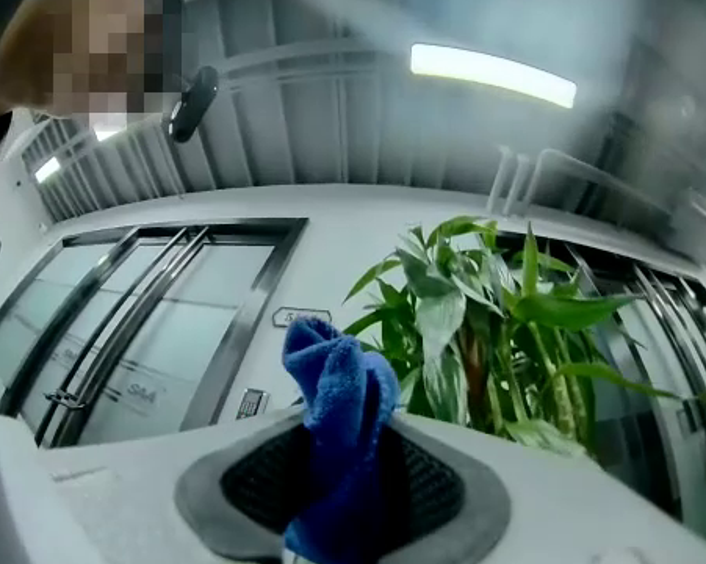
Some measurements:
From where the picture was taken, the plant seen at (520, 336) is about 33.2 centimeters away.
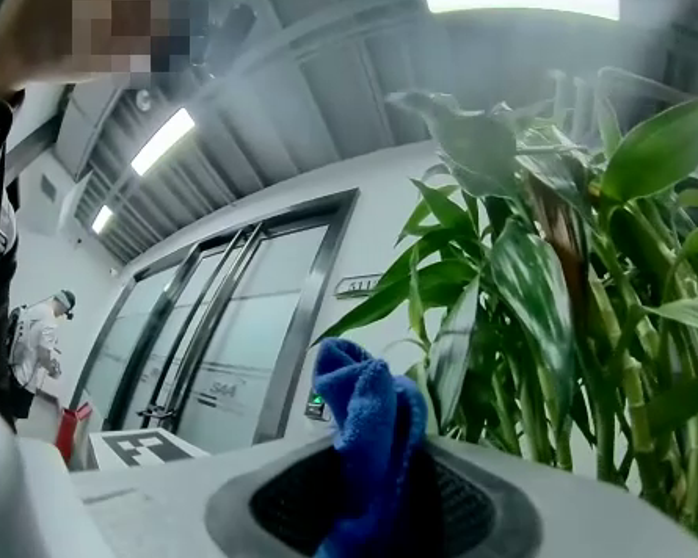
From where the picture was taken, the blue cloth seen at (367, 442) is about 7.5 centimeters away.
